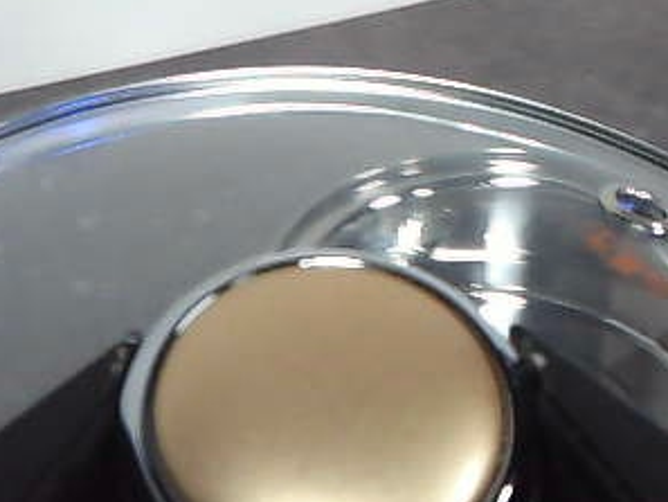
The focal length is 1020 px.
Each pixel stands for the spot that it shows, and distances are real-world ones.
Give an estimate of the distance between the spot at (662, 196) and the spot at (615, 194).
0.9 cm

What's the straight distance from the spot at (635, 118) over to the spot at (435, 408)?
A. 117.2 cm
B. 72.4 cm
B

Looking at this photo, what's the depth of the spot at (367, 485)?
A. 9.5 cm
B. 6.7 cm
A

